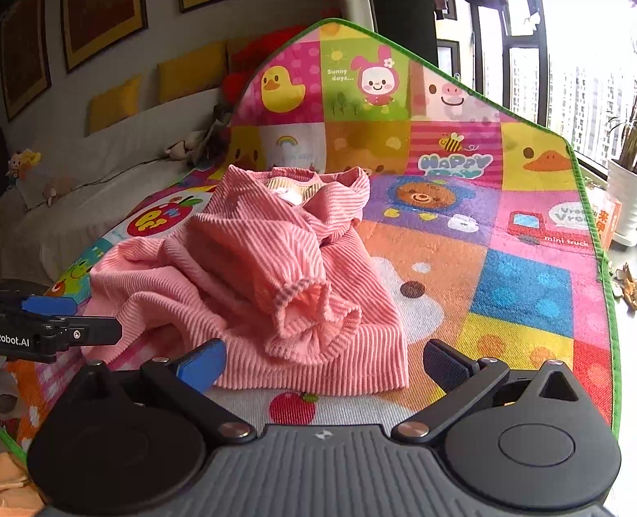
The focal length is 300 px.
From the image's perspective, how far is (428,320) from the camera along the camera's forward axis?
0.222 meters

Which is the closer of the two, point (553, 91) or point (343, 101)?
point (343, 101)

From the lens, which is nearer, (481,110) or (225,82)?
(481,110)

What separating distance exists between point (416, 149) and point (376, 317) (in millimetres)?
476

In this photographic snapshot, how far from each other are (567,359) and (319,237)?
0.219 metres

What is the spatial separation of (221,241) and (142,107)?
5.470 ft

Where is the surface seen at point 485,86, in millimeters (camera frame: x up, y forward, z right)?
(2076, 2772, 1966)

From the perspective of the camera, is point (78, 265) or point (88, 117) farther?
point (88, 117)

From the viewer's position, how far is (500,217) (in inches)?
13.34

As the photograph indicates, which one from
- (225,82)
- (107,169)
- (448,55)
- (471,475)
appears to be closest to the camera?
(471,475)

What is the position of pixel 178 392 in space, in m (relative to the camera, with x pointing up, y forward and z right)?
(-0.035, 0.068, -0.037)

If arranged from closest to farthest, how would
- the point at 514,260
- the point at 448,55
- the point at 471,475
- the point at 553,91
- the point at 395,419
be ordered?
1. the point at 471,475
2. the point at 395,419
3. the point at 514,260
4. the point at 553,91
5. the point at 448,55

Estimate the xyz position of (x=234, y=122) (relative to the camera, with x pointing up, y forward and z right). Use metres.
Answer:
(0.410, 0.818, -0.251)

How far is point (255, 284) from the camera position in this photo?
18.4 centimetres

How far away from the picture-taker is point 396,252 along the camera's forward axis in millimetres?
301

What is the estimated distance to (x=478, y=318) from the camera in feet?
0.697

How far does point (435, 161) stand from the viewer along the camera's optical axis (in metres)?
0.543

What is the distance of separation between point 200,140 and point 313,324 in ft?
3.850

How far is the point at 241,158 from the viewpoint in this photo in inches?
33.09

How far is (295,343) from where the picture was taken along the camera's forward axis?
0.167 meters

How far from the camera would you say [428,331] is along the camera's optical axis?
212 millimetres

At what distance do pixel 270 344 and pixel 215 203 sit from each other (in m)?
0.234

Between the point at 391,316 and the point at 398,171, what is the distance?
1.448 ft
